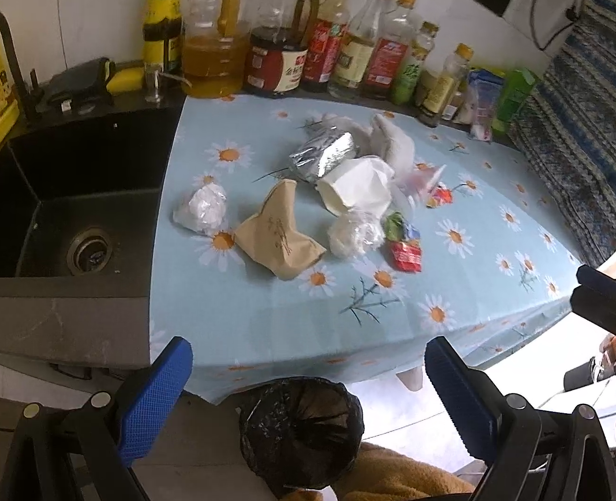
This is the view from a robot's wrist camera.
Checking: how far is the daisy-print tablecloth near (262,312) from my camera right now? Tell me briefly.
About 26.0 cm from the camera.

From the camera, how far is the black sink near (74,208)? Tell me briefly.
Maybe 46.1 cm.

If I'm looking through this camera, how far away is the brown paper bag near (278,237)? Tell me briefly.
Estimated at 25.0 cm.

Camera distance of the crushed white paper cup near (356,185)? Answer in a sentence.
It's roughly 32.4 cm from the lens.

